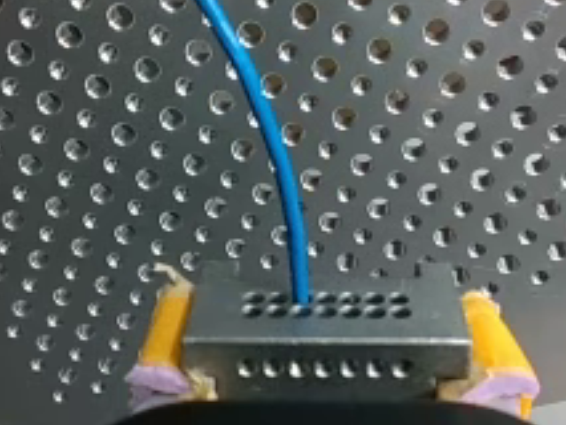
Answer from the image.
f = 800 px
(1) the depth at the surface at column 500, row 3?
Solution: 27 cm
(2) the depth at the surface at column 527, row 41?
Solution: 26 cm
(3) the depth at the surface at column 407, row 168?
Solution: 29 cm
